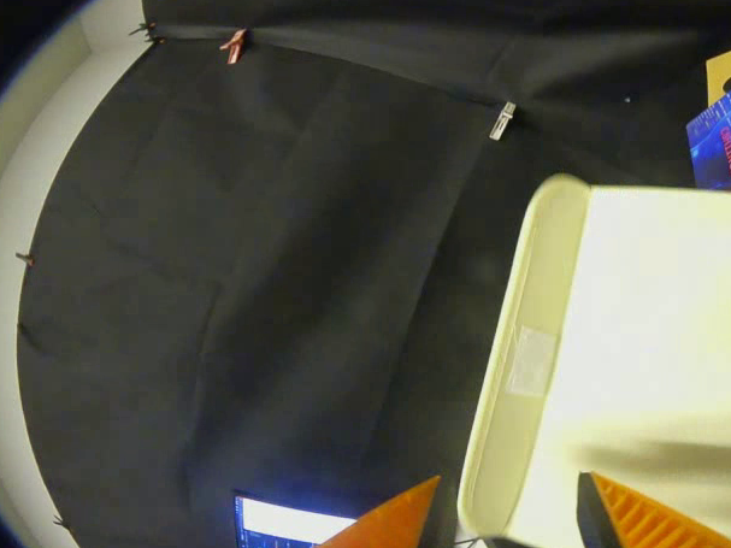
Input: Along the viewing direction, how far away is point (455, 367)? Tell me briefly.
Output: That's 76 centimeters.
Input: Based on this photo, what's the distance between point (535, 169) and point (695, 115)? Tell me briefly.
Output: I get 41 centimeters.
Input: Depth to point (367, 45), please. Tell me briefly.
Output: About 80 centimeters.
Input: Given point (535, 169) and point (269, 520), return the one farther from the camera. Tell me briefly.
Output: Point (535, 169) is further away.
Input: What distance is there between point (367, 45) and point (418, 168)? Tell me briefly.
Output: Best guess: 39 centimeters.
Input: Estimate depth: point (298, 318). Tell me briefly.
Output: Somewhere near 78 centimeters.
